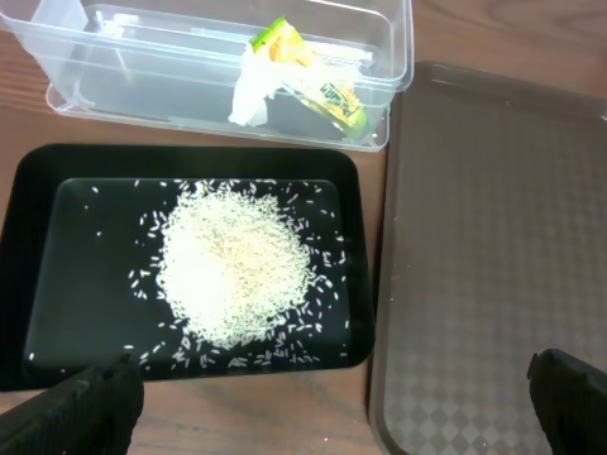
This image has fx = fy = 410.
- Determine the axial distance between the fingertips and the black tray at <65, 311>. Answer in a sentence.
- The approach depth from the fingertips to the black tray at <65, 311> is about 18.3 centimetres.
- Could you work out how far sideways the hand must move to line up with the black tray at <65, 311>? Answer in a sentence.
- Relative to the jaws, the side-to-side position of the black tray at <65, 311> is 20.7 centimetres to the left.
